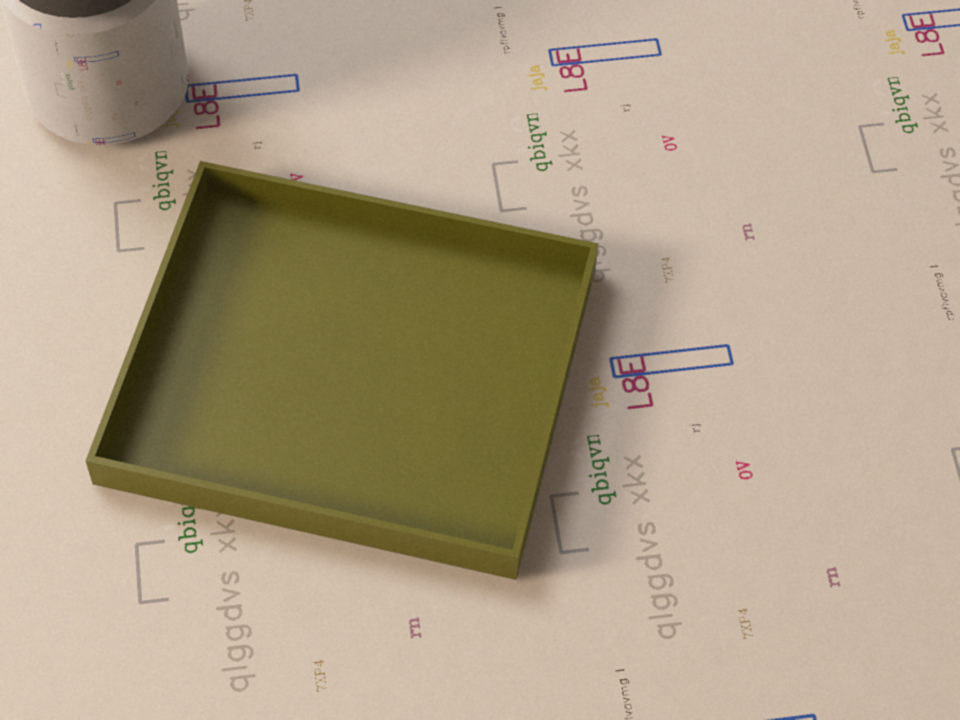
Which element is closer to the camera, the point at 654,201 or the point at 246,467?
the point at 246,467

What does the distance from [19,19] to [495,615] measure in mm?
318

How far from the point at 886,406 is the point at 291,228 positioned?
0.879 ft

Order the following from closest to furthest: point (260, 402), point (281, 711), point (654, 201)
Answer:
1. point (281, 711)
2. point (260, 402)
3. point (654, 201)

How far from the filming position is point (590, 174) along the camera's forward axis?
3.129ft

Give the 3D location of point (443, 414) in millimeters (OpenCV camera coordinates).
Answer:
(-15, 23, 885)

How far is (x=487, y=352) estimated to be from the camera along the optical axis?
2.957 feet

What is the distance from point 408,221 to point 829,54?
8.70 inches

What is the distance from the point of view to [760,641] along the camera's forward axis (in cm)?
83.8

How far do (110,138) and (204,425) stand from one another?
0.494 ft

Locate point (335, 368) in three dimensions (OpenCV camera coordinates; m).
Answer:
(-0.061, 0.004, 0.896)

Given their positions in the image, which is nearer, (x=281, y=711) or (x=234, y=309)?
(x=281, y=711)

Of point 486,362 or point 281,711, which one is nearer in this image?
point 281,711

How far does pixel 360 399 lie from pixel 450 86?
0.564 feet

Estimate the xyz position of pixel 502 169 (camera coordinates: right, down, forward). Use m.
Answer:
(0.010, -0.085, 0.954)

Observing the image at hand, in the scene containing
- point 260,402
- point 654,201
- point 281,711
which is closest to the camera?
point 281,711

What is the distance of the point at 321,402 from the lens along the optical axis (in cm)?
88.7

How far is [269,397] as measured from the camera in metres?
0.888

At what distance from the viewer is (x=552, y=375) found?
0.896 metres

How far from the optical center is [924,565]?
2.810ft

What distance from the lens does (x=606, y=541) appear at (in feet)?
2.821

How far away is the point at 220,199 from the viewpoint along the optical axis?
3.083 ft

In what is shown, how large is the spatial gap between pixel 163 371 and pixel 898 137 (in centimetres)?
34.8
